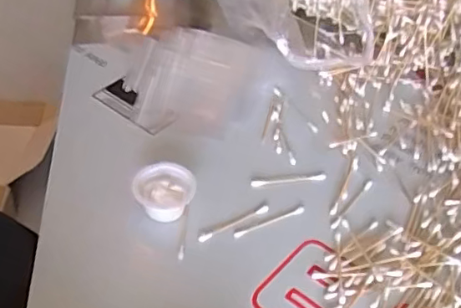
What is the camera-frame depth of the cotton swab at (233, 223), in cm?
49.7
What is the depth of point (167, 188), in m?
0.483
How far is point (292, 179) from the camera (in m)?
0.534
